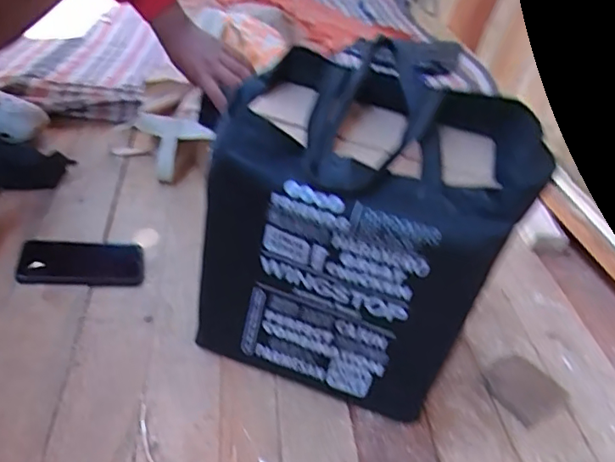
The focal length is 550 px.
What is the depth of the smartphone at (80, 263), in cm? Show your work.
Opposite edges: (18, 261), (144, 266)
True span parallel to the image plane ≈ 17.0 cm
Span in pixels = √((144 - 18)² + (266 - 261)²) = 126 px
Distance from the camera = focal length × true span / span in pixels = 550 × 17.0 / 126 = 74.2 cm
